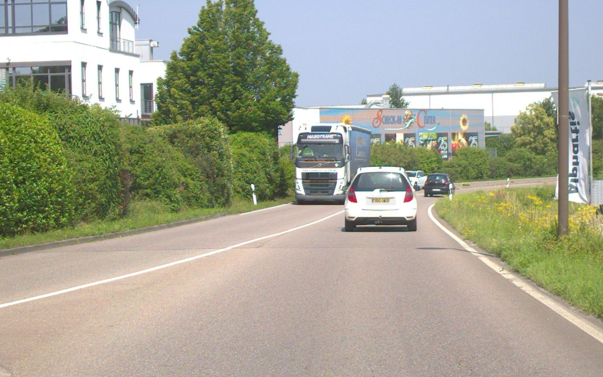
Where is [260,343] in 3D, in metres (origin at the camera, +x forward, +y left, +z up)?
(11.19, 0.34, -1.29)

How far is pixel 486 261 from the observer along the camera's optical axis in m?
21.0

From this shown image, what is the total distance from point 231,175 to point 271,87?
1823 centimetres

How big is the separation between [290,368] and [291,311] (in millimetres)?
3887

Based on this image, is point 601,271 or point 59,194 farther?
point 59,194

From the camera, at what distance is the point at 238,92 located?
66655 mm

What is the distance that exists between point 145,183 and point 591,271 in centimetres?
2896

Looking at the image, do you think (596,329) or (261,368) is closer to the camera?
(261,368)

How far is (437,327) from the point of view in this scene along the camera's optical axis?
12.3 metres

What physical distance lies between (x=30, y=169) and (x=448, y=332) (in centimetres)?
1883

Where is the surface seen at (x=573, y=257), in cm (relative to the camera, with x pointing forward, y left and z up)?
(1802, -368, -93)

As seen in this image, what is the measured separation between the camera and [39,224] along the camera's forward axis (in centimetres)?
2943

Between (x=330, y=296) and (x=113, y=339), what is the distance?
4681mm

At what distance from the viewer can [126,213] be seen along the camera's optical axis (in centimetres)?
3601

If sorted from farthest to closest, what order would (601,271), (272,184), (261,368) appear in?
1. (272,184)
2. (601,271)
3. (261,368)

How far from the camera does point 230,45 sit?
6724 centimetres

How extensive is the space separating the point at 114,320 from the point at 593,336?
14.9 ft

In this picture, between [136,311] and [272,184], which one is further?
[272,184]

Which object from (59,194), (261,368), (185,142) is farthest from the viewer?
(185,142)

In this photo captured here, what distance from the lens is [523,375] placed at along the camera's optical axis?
9556mm

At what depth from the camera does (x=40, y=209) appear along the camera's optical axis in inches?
1155

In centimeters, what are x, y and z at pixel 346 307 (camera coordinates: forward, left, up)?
(1412, -48, -125)

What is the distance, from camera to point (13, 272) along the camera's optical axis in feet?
67.0
